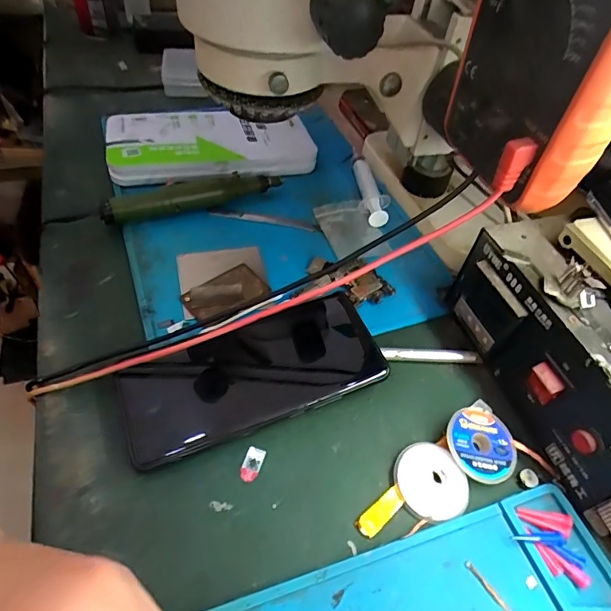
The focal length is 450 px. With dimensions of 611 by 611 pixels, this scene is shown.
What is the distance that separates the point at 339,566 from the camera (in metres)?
0.233

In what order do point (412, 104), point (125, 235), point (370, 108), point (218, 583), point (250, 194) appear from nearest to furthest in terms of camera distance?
point (218, 583) < point (412, 104) < point (125, 235) < point (250, 194) < point (370, 108)

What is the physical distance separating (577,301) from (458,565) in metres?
0.158

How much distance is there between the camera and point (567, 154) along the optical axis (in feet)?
0.641

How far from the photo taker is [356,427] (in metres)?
0.286

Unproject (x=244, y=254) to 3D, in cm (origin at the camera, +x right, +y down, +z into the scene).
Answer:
(-5.0, -4.2, 36.8)

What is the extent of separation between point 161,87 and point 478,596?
56.5 centimetres

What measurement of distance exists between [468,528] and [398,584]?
52 mm

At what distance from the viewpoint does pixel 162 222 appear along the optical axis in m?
0.382

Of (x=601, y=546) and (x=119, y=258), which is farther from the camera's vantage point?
(x=119, y=258)

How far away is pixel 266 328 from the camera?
47.2 centimetres

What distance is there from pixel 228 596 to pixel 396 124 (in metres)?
0.323

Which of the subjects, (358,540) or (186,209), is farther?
(186,209)

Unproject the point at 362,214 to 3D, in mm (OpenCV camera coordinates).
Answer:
(52, -83, 406)

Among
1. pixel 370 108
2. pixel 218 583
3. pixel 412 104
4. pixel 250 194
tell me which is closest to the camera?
pixel 218 583

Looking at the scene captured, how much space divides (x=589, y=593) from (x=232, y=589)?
18.5 centimetres

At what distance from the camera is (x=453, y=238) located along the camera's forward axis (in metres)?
0.380

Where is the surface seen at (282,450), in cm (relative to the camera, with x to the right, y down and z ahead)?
(-1.4, 8.9, 27.4)

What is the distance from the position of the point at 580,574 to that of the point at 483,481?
2.45 inches

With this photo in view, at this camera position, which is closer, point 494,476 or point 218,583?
point 218,583

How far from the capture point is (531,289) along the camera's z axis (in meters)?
0.263

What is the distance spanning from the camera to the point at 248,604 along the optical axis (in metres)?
0.218

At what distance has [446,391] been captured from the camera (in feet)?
1.019
